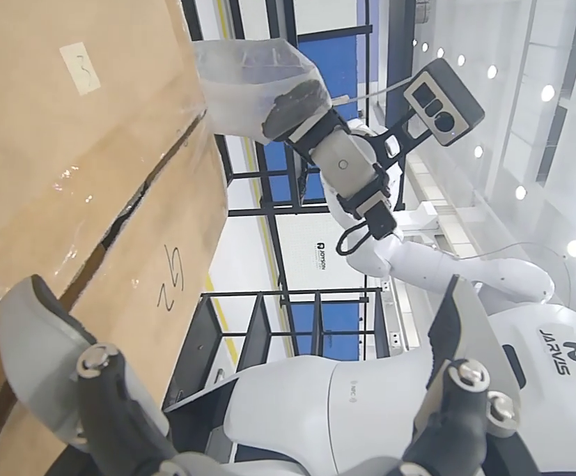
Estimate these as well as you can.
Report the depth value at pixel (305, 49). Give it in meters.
I'd say 2.803 meters.
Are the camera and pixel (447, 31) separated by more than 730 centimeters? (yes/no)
No
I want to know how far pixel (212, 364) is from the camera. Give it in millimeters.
2002 millimeters or so.
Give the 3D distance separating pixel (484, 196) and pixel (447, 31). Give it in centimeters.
278.6 centimeters
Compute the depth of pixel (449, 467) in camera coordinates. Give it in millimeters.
The depth is 57 millimeters.
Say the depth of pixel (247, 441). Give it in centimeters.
It's about 52.7 centimeters away.
